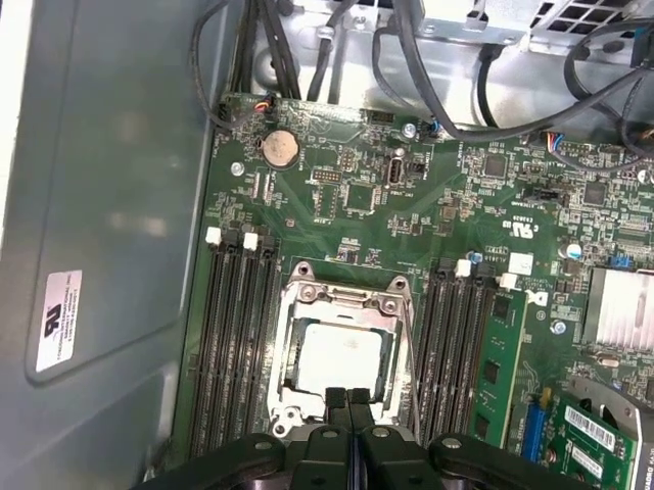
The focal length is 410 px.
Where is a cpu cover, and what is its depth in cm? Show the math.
Position in the image: (348, 296)
Edges: (274, 346), (407, 364)
Size in pixels = √((407 − 274)² + (364 − 346)²) = 134 px
Real size ≈ 7.6 cm
Distance from the camera = focal length × real size / size in pixels = 410 × 7.6 / 134 = 23.3 cm
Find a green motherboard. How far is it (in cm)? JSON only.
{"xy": [336, 204], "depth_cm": 23.3}
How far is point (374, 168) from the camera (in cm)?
23.2
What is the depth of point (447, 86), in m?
0.24
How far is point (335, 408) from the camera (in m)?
0.14
